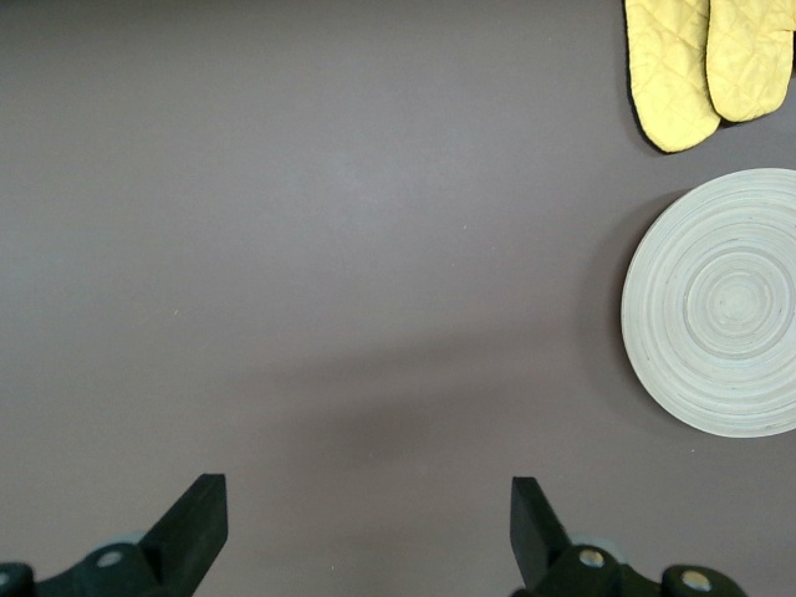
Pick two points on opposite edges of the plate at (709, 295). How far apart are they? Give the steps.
Physical size: about 28.1 cm
Edge pixels: (708, 182), (708, 432)
Size in the image = 432 - 182 = 250 px
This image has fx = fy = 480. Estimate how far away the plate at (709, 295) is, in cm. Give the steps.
Distance = focal length * physical size / size in the image = 480 * 28.1 / 250 = 54.0 cm
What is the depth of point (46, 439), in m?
0.56
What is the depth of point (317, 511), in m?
0.57
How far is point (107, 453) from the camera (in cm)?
56.2
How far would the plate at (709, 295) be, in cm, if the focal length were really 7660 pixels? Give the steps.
Distance = focal length * physical size / size in the image = 7660 * 28.1 / 250 = 861.0 cm
